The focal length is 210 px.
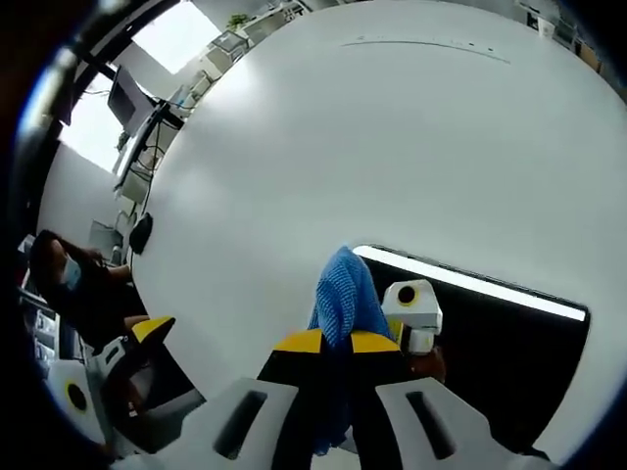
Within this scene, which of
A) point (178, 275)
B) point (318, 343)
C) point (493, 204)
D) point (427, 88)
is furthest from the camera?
point (178, 275)

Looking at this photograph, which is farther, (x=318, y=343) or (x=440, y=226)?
(x=440, y=226)

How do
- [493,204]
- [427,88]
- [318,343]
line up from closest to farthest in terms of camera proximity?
1. [318,343]
2. [493,204]
3. [427,88]

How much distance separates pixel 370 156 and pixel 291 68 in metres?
0.279

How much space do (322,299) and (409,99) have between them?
20.7 centimetres

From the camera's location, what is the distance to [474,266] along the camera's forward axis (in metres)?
0.110

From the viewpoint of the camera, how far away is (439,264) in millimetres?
118

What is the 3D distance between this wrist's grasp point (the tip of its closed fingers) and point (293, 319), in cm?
4.3

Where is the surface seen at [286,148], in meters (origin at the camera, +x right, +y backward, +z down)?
(-0.041, -0.205, -0.096)

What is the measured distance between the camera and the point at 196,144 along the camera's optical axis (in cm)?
32.6

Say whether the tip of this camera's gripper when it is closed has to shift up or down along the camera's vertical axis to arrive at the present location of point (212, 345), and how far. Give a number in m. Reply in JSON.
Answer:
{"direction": "down", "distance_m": 0.060}

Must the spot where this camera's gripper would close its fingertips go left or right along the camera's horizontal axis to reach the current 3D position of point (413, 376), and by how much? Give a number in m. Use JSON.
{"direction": "right", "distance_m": 0.023}

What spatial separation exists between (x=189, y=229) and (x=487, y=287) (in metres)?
0.326

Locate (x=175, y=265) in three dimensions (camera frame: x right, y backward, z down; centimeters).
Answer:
(-21.2, -23.7, 4.0)

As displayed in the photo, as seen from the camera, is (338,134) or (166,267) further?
(166,267)

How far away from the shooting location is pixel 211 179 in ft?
0.822

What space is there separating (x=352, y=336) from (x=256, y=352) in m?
0.113

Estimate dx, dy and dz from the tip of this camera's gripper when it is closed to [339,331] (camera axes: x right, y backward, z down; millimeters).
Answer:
(-4, 36, -10)

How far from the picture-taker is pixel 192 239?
23.2 cm

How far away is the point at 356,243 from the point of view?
0.483 ft

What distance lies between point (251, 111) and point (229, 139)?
2.31 inches

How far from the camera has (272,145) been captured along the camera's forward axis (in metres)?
0.215

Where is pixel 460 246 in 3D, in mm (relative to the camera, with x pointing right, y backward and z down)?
(92, -118, 6)

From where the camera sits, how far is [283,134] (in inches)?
8.42

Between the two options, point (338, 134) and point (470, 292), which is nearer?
point (470, 292)

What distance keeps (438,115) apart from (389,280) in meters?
0.161

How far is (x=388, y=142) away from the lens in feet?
0.527
